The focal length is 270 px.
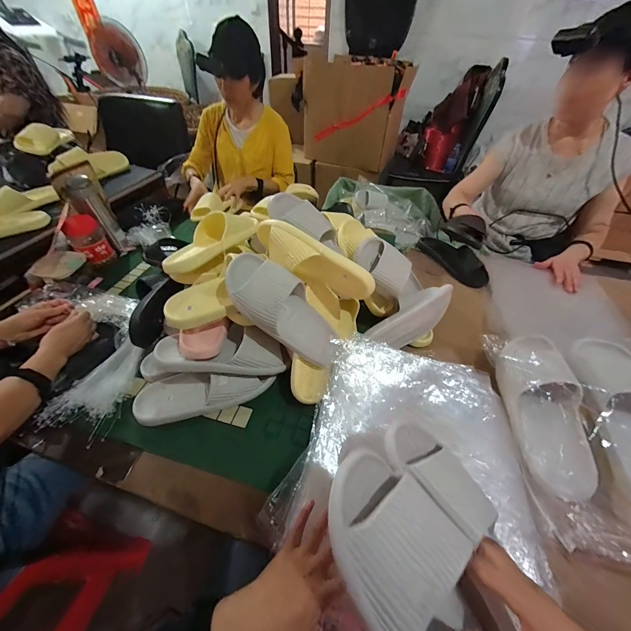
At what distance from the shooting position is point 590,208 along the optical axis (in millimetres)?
888

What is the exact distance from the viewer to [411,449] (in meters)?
0.361

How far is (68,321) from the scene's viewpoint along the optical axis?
1.929 feet

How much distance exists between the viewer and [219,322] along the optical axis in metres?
0.561

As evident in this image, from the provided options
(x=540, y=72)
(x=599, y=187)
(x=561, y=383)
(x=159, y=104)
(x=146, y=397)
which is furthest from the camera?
(x=540, y=72)

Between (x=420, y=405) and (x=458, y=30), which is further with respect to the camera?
(x=458, y=30)

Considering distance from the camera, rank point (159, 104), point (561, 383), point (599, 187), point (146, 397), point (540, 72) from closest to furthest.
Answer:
1. point (561, 383)
2. point (146, 397)
3. point (599, 187)
4. point (159, 104)
5. point (540, 72)

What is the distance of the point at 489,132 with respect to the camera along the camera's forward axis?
1756mm

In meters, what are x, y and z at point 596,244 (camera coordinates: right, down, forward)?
(0.936, -0.238, 0.916)

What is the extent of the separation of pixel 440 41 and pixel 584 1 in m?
0.661

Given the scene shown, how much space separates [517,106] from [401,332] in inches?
74.79

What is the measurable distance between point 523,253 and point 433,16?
166.1 cm

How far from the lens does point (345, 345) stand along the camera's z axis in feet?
1.771

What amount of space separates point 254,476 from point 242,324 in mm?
274

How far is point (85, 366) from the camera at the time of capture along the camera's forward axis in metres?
0.570

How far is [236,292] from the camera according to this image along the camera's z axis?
1.546 feet

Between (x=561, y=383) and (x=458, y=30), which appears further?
(x=458, y=30)

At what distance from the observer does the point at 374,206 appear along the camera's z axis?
3.490 ft

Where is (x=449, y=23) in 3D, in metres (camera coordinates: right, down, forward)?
(0.789, -1.717, 1.619)

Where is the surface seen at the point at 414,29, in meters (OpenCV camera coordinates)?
(0.598, -1.732, 1.665)

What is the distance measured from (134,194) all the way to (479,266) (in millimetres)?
1194

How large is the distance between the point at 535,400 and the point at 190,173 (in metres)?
1.323

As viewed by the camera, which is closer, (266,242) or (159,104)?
(266,242)
